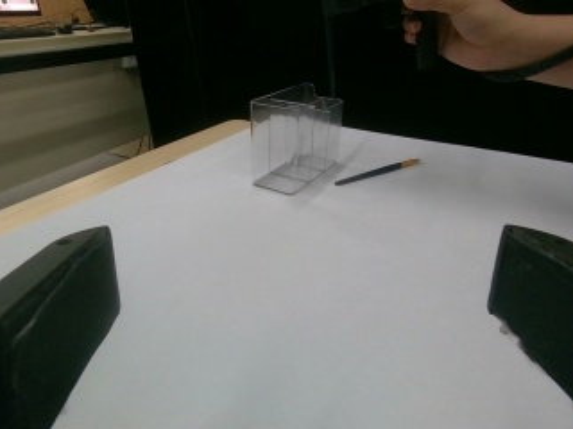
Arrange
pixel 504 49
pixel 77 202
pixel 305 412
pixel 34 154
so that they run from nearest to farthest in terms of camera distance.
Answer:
pixel 305 412 → pixel 504 49 → pixel 77 202 → pixel 34 154

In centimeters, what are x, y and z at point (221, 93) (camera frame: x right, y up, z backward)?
(-24.8, 45.7, -145.7)

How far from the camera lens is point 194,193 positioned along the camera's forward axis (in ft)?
1.47

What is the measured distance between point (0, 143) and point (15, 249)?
131.0 cm

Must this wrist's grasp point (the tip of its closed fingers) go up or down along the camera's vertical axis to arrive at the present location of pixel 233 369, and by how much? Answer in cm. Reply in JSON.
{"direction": "down", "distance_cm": 8.8}

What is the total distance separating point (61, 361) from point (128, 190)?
0.42 m

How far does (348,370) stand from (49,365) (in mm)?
207

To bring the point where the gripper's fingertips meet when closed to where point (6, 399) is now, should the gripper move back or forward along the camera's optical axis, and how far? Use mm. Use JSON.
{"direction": "back", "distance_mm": 59}

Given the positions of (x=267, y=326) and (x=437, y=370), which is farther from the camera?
(x=267, y=326)

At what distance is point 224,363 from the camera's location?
0.24 meters

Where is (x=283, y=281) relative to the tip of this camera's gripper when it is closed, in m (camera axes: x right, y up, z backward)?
(-0.005, -0.047, -0.201)

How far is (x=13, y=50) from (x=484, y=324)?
156.9 centimetres

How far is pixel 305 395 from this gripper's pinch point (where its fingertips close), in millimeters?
148

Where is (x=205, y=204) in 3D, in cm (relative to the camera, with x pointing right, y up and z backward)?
(-9.0, 1.1, -42.6)

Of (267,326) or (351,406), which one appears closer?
(351,406)

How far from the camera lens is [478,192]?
467 millimetres

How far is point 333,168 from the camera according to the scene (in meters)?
0.52

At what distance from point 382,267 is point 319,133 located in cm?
19.3

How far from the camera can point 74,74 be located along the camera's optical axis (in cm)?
151.9

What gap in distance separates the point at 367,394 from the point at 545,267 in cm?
17.2

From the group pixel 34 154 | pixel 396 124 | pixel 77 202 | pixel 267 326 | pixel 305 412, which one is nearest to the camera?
pixel 305 412

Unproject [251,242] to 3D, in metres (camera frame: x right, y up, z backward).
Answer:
(-0.033, -0.026, -0.364)

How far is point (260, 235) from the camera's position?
0.38 meters

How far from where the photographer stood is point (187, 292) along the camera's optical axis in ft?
0.98

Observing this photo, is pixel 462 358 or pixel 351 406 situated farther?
pixel 462 358

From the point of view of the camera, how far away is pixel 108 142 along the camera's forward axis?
5.787 feet

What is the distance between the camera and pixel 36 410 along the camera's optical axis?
60 millimetres
